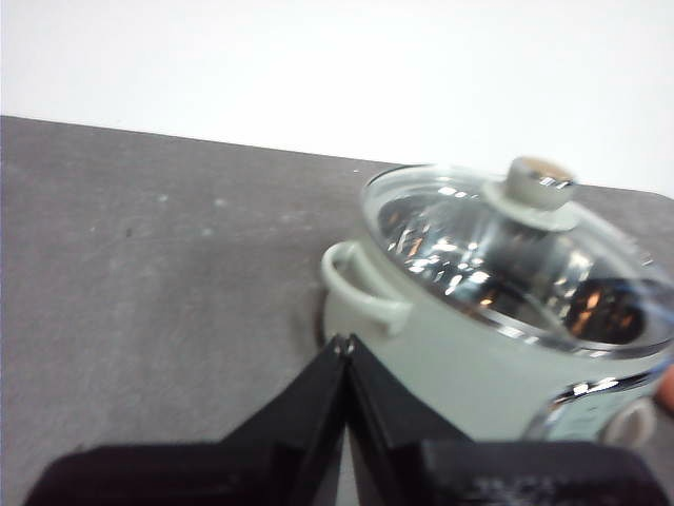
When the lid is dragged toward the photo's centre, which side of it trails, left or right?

right

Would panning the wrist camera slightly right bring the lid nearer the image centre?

yes

